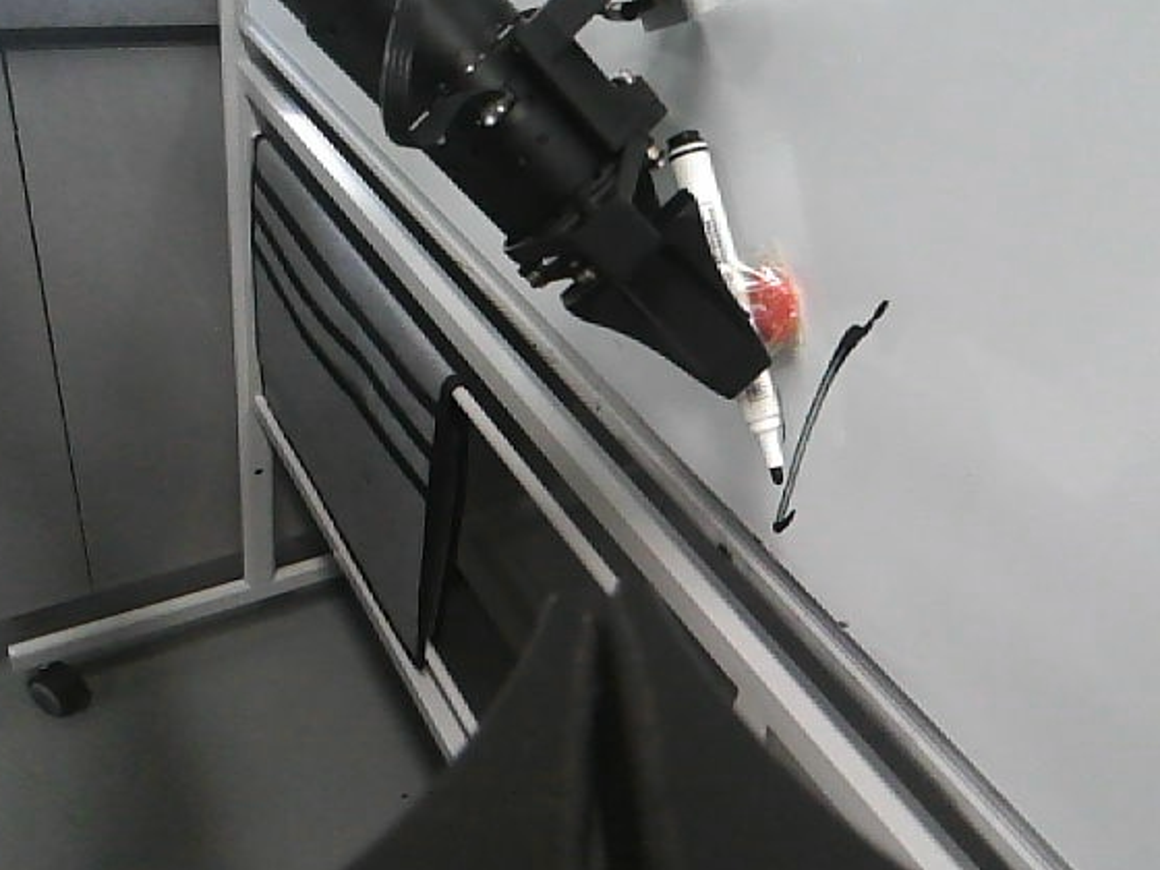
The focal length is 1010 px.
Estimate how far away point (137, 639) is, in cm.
124.9
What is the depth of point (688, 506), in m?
0.452
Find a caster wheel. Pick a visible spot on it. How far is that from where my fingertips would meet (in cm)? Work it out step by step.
Where the fingertips would meet: at (613, 664), depth ≈ 11.7 cm
Caster wheel: at (56, 688), depth ≈ 117.8 cm
Ahead = object depth − fingertip depth = 117.8 − 11.7 = 106.1 cm
Right of the fingertips ≈ -63.4 cm
Down from the fingertips ≈ 31.3 cm
Straight-line distance = √(ahead² + right² + down²) = √(106.1² + (-63.4)² + 31.3²) = 127.5 cm
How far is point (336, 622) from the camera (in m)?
1.335
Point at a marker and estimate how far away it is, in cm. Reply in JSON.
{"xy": [688, 152], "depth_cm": 36.9}
